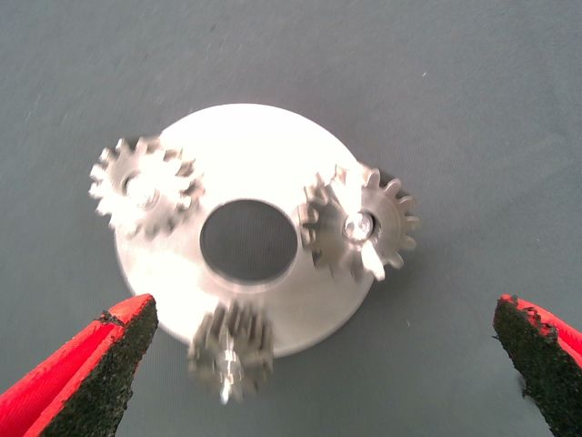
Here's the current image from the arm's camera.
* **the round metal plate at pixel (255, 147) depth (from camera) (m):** 0.169
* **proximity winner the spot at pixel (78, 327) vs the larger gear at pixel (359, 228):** larger gear at pixel (359, 228)
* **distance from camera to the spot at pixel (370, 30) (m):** 0.162
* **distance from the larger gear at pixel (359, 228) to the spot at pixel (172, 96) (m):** 0.109
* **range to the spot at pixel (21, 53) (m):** 0.163
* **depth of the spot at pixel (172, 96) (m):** 0.168
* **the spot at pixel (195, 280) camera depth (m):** 0.190
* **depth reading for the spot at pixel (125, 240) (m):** 0.184
